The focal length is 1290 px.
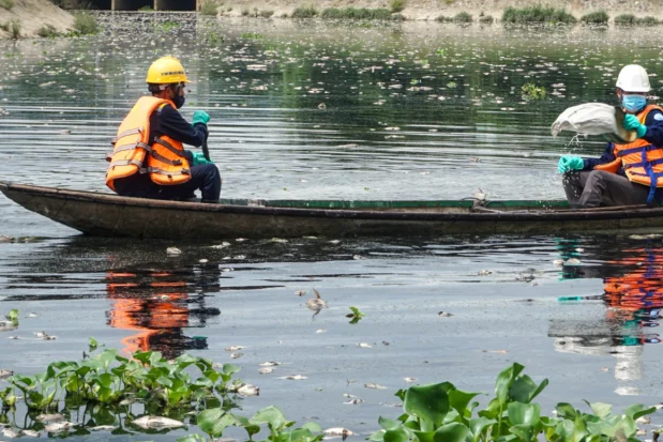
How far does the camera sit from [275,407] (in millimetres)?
7816

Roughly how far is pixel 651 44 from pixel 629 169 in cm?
4228

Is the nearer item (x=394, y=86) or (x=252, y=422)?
(x=252, y=422)

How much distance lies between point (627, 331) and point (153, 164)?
6.05m

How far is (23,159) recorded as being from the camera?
68.8 ft

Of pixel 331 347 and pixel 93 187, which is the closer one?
pixel 331 347

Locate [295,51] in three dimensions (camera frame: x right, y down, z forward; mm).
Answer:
(-1432, -6688, 51410)

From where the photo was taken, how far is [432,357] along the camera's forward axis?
999cm

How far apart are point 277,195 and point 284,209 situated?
11.7ft

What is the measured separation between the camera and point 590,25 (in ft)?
248

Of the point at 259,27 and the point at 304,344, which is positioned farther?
the point at 259,27

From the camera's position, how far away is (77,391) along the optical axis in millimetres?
8978

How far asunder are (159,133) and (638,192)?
5.73 metres

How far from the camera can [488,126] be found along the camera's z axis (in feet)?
86.0

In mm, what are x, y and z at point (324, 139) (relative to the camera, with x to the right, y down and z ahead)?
(-137, -1512, 24118)

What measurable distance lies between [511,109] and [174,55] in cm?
2048

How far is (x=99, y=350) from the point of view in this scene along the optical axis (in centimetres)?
1010

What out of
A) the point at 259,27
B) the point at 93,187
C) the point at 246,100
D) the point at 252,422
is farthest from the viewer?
the point at 259,27

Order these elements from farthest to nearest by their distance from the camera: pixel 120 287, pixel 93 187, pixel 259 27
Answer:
pixel 259 27, pixel 93 187, pixel 120 287

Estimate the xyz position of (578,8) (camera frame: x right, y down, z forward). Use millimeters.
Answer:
(15041, -12965, 78353)

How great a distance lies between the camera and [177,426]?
27.8 ft

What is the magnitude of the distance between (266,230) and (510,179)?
19.8 ft

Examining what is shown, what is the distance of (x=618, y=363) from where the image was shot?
9810 mm
